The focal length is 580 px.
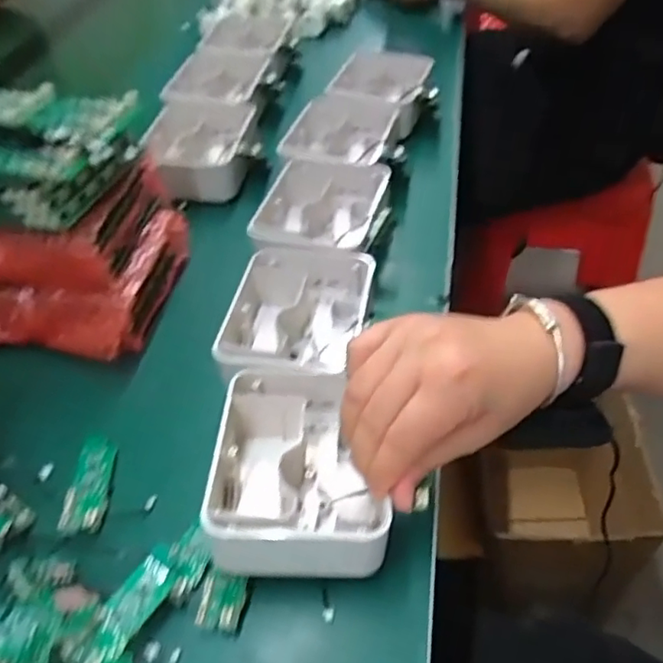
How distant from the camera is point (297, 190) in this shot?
589 millimetres

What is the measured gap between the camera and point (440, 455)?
0.300 metres

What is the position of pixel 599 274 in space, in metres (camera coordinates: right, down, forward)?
(0.719, -0.147, 1.555)

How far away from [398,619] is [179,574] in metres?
0.125

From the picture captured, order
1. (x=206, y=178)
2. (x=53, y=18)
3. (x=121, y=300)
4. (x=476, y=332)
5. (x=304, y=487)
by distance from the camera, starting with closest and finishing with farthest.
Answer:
(x=476, y=332), (x=304, y=487), (x=121, y=300), (x=206, y=178), (x=53, y=18)

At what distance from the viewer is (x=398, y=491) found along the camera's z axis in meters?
0.301

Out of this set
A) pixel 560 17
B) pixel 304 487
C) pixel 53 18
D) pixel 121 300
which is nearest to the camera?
pixel 304 487

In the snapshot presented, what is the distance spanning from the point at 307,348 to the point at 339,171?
0.647ft

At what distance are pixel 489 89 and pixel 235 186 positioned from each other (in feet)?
1.824

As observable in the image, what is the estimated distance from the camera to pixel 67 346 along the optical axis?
457mm

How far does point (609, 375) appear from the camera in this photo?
1.062 feet

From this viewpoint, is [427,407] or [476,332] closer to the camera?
[427,407]

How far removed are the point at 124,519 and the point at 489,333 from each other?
247 mm

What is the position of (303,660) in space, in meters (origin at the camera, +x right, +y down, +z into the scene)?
(-0.015, 0.175, 0.291)

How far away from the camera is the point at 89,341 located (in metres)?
0.448

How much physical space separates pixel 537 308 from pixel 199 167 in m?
0.377

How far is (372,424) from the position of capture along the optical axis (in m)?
0.298

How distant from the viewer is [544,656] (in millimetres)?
460

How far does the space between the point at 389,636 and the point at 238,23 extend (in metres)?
0.773

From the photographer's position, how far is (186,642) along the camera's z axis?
302 mm

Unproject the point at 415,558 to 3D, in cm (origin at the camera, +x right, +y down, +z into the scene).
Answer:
(4.8, 13.0, 31.9)
